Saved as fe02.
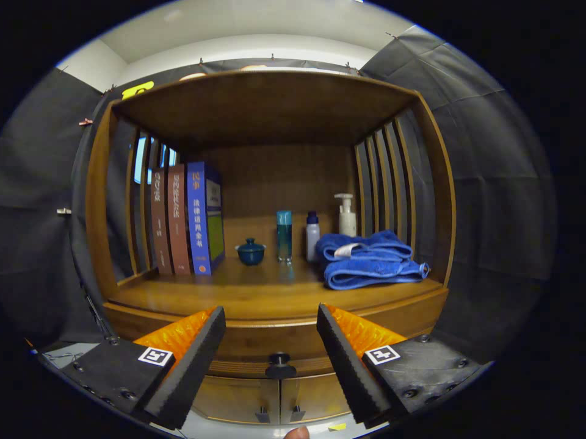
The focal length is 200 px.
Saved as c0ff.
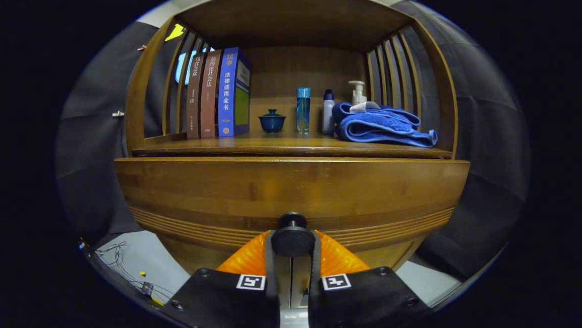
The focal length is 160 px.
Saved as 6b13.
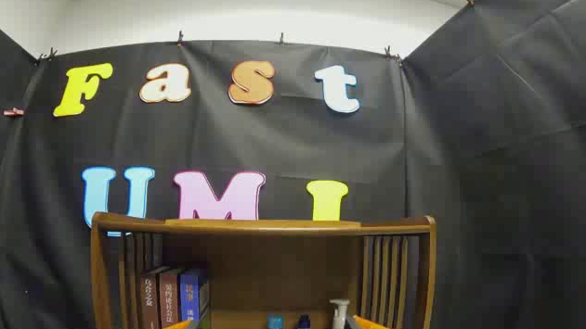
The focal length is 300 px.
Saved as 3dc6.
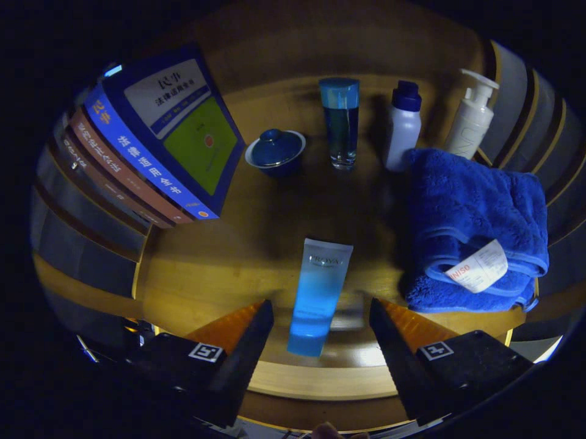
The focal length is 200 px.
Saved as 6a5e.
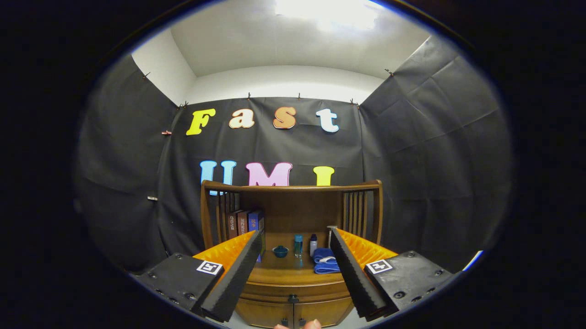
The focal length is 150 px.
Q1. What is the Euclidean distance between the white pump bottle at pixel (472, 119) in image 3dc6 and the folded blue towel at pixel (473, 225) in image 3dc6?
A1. Estimated: 5.5 inches.

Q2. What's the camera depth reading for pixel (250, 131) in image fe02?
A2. 18.4 inches, roughly.

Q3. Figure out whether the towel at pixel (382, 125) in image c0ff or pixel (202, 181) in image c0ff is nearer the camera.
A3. Pretty sure it's pixel (202, 181) in image c0ff.

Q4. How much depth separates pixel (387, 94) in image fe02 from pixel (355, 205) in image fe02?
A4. By about 12.7 inches.

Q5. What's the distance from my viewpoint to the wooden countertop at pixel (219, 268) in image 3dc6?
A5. I'd estimate 8.6 inches.

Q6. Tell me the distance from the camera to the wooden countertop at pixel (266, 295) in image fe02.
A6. I'd say 10.9 inches.

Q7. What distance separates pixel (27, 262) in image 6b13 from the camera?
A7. 35.9 inches.

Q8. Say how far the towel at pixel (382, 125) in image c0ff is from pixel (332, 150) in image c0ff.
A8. I'd say 4.9 inches.

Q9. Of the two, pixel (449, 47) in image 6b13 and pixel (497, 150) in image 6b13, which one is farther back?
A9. The more distant is pixel (449, 47) in image 6b13.

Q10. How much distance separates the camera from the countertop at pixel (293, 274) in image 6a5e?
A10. Looks like 17.2 inches.

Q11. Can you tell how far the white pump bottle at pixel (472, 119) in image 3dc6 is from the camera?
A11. Looks like 4.6 inches.

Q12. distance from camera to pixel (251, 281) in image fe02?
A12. Maybe 13.6 inches.

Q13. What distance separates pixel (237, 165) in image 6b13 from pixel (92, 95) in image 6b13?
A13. roughly 34.5 inches

